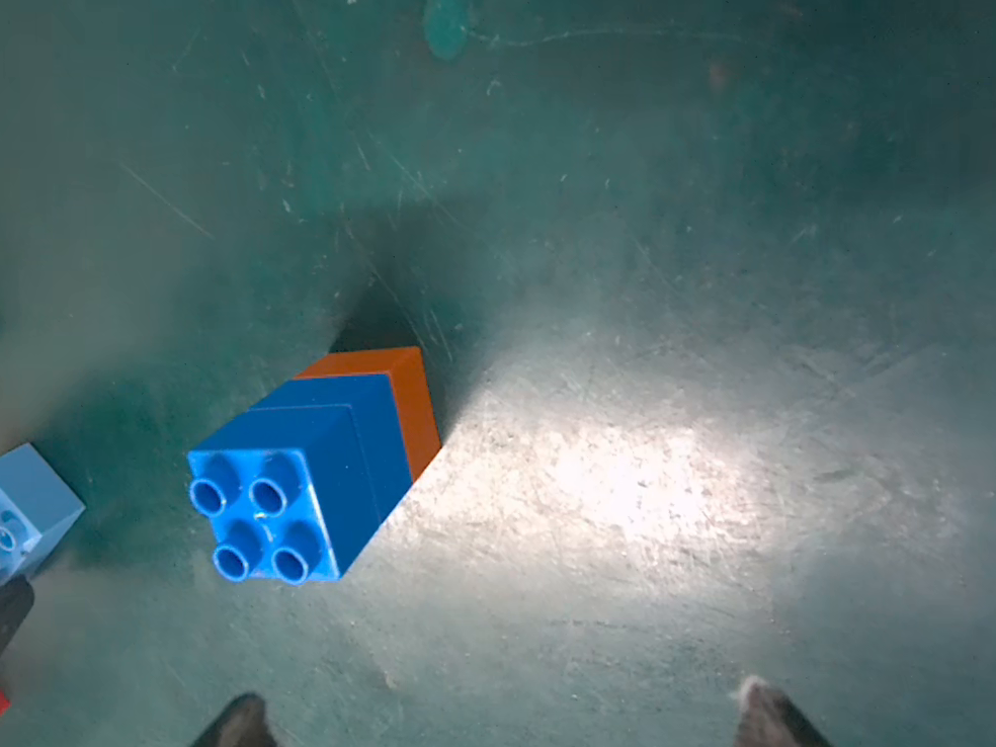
Query: my fingertips and the short blue brick at pixel (281, 489), less than 37mm apart? True or false?
Result: false
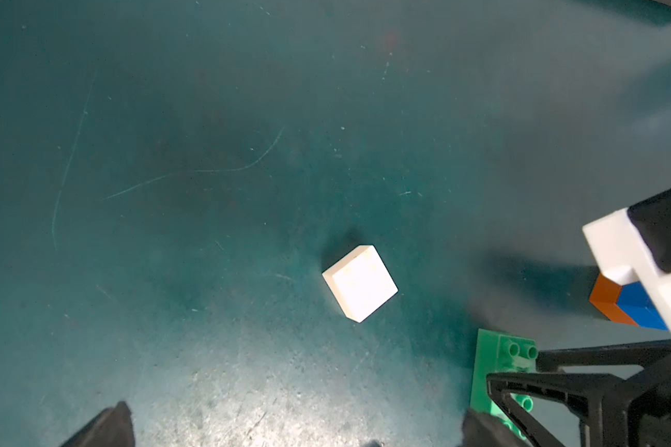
Query: my fingertips and the green brick, less than 390mm apart? True or false?
Result: true
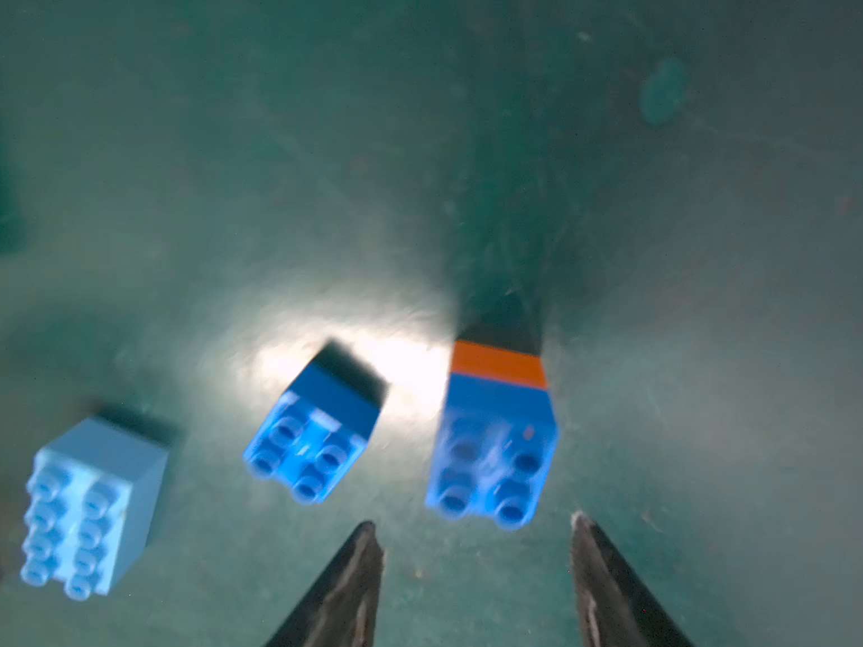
Query: my fingertips and the short blue brick at pixel (96, 477), less than 90mm apart? True or false?
Result: false
